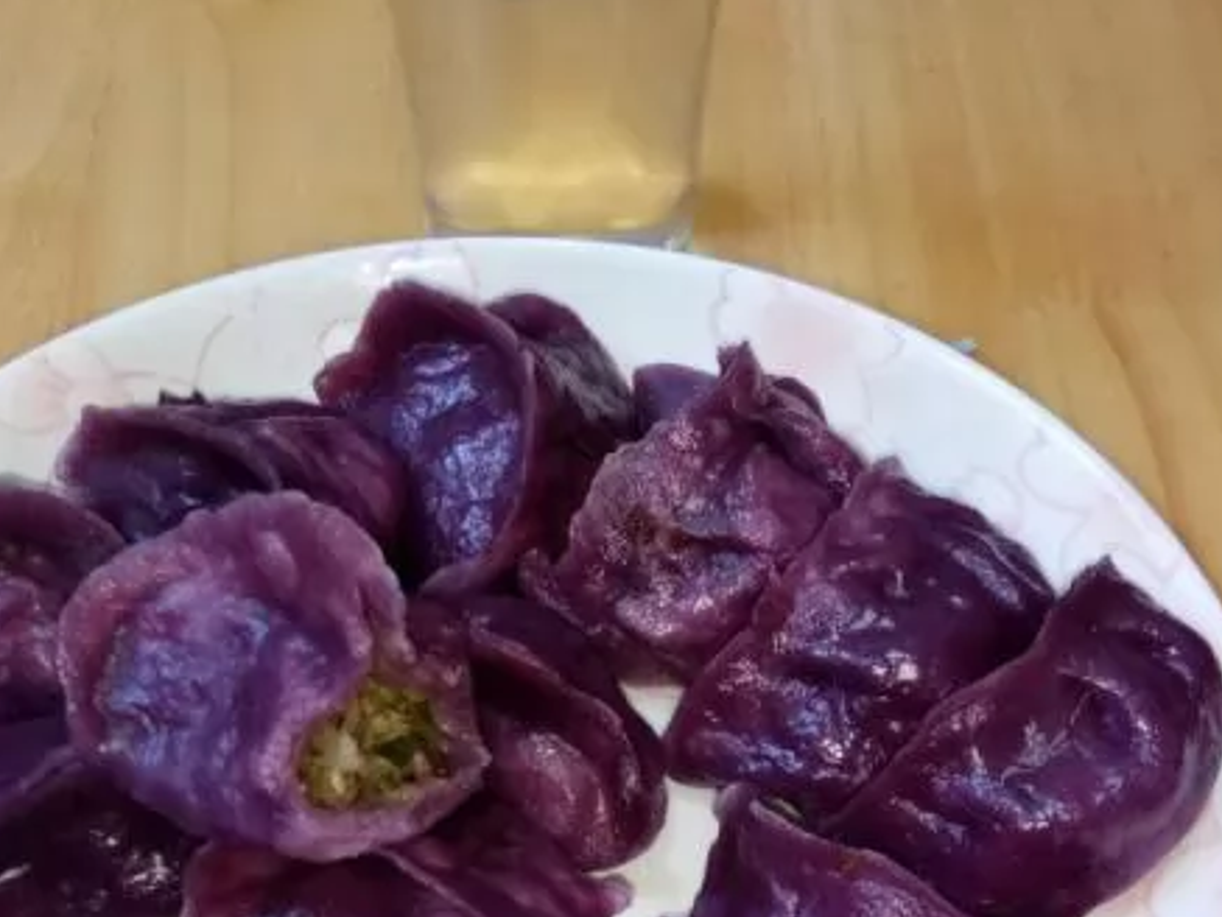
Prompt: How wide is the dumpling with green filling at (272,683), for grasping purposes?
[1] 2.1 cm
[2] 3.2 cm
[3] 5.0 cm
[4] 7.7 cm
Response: 3

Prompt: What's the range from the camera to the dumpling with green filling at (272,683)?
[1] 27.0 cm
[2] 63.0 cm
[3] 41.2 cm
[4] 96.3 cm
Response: 3

